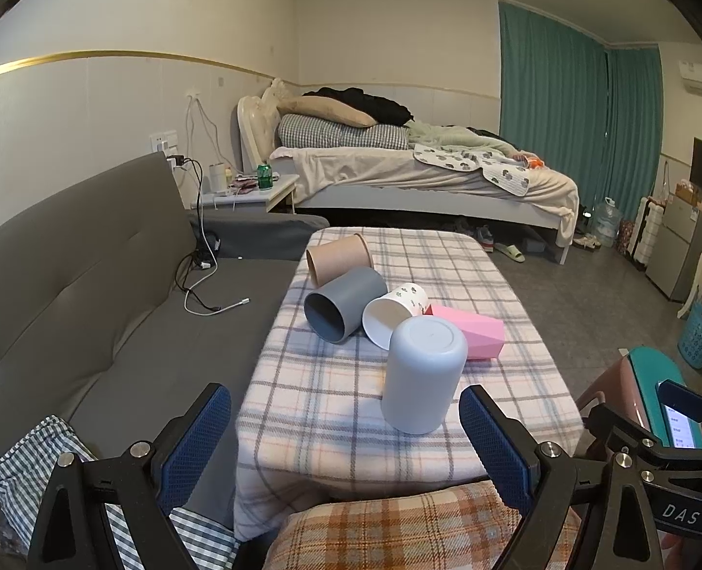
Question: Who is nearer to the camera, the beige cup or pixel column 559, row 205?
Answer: the beige cup

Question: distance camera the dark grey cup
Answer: about 0.354 meters

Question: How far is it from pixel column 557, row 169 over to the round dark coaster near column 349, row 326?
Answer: not in frame

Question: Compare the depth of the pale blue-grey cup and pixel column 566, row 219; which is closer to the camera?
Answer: the pale blue-grey cup

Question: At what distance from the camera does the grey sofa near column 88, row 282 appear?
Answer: about 0.534 meters

